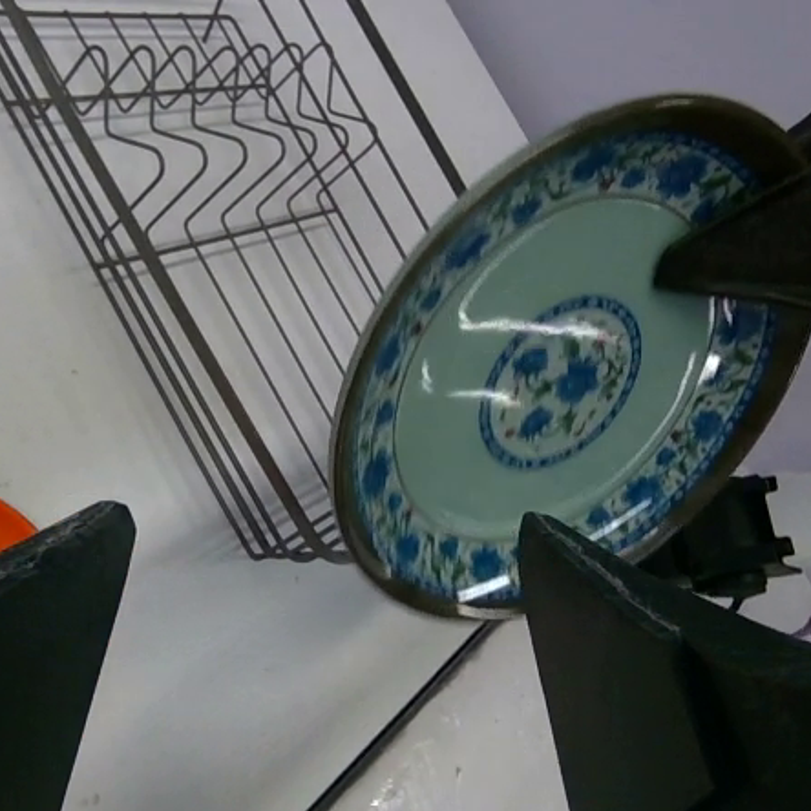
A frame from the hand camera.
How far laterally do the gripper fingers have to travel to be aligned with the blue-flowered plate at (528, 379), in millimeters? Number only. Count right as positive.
55
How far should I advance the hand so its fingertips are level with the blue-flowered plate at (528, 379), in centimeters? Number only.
5.9
